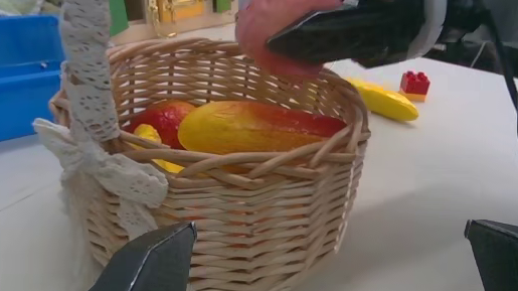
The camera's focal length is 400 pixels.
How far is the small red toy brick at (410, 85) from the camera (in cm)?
55.7
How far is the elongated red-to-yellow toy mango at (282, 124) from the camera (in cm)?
27.1
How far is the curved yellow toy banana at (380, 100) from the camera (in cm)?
47.4
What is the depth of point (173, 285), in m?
0.08
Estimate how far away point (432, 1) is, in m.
0.23
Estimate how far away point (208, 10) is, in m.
0.73
